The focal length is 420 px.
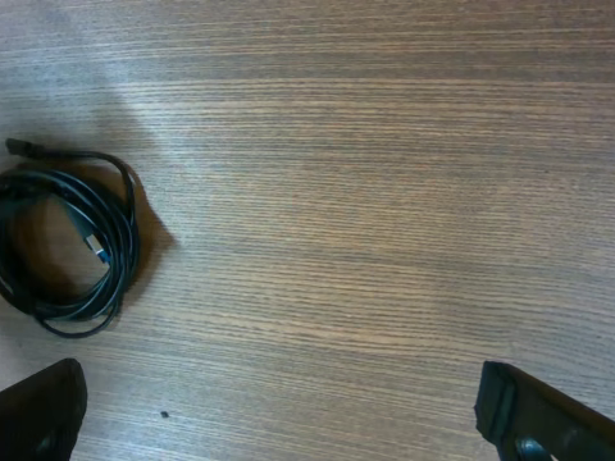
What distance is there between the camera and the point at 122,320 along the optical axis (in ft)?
0.856

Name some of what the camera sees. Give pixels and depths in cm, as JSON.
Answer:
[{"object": "coil", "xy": [128, 250], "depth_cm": 24.0}]

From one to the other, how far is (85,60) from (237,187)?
0.417 feet

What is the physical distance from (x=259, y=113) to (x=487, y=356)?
0.604 ft

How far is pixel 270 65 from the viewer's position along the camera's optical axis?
0.233 m

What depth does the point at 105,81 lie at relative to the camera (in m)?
0.250

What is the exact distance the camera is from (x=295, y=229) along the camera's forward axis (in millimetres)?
239

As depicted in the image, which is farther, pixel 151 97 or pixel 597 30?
pixel 151 97

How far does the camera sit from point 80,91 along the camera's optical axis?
0.253 metres

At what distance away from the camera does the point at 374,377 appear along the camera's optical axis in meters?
0.238

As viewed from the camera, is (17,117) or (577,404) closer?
(577,404)

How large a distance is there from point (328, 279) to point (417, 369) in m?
0.070

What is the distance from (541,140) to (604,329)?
4.02 inches

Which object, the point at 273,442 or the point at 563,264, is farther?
the point at 273,442

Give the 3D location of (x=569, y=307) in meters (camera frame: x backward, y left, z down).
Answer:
(-0.220, -0.135, 0.040)

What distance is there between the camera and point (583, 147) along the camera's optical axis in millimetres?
213

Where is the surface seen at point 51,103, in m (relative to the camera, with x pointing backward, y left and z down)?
(-0.257, 0.164, -0.082)

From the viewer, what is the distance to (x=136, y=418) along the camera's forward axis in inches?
10.42
